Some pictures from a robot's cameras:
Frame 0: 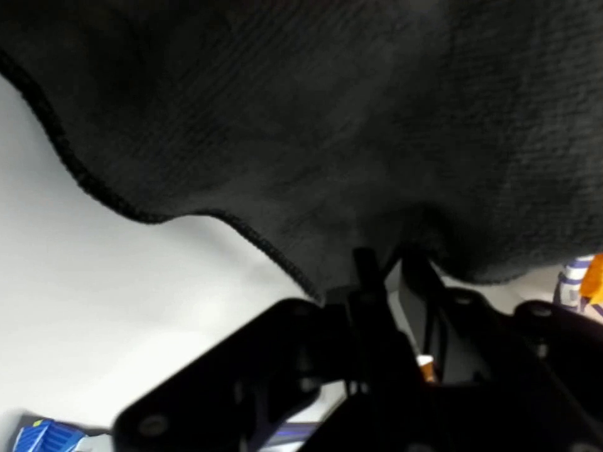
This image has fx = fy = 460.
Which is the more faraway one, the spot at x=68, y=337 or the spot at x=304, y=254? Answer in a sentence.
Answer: The spot at x=68, y=337, it's more distant.
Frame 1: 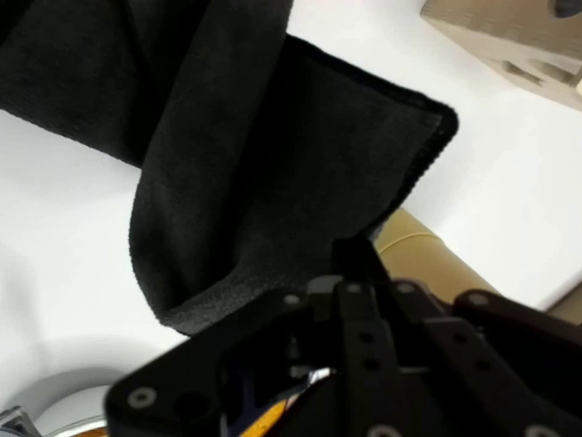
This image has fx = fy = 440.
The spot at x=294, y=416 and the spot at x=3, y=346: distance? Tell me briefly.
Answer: Around 32.1 centimetres.
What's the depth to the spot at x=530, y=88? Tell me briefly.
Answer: 35.8 centimetres from the camera.
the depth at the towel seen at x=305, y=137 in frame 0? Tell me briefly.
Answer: Around 13.7 centimetres.
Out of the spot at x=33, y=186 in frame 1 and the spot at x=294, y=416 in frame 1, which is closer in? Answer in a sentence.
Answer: The spot at x=294, y=416 in frame 1 is in front.
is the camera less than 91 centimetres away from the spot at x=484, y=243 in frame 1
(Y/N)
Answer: Y
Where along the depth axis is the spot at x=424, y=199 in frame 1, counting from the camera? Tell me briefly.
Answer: 42.8 centimetres from the camera.
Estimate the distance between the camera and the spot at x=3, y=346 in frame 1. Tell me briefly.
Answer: Close to 31.8 centimetres.
